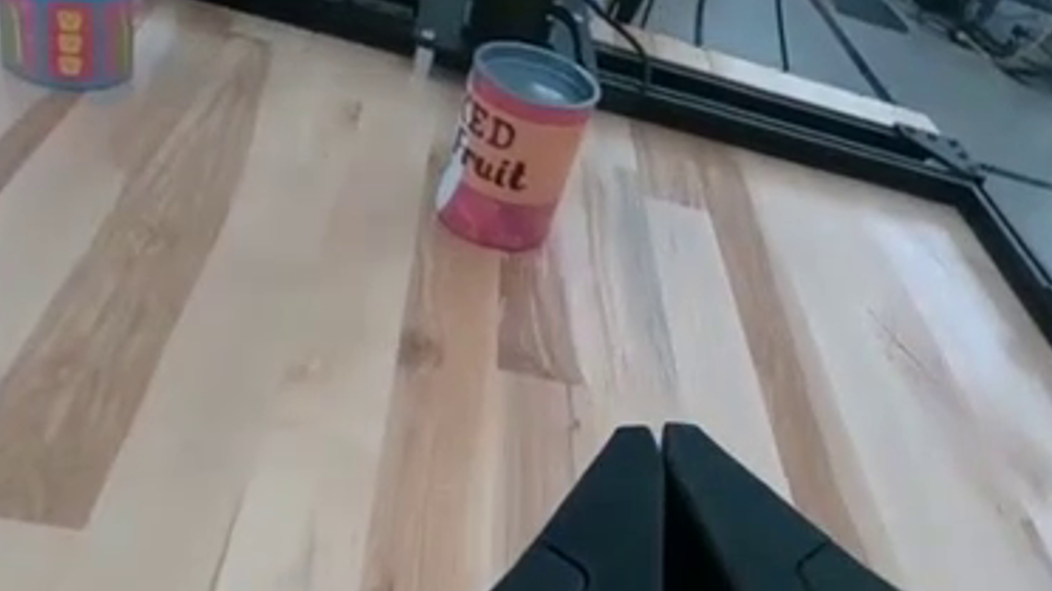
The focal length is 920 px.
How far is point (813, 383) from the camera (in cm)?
46.2
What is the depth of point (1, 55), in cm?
46.5
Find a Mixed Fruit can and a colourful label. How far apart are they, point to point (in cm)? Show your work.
Mixed Fruit can: pixel (521, 145), depth ≈ 43.2 cm
Colourful label: pixel (66, 15), depth ≈ 43.9 cm
Offset across the image ≈ 22.9 cm
Depth offset = 43.9 − 43.2 = 0.7 cm
Total distance = √(offset across the image² + depth offset²) = √(22.9² + 0.7²) = 22.9 cm
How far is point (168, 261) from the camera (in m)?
0.387
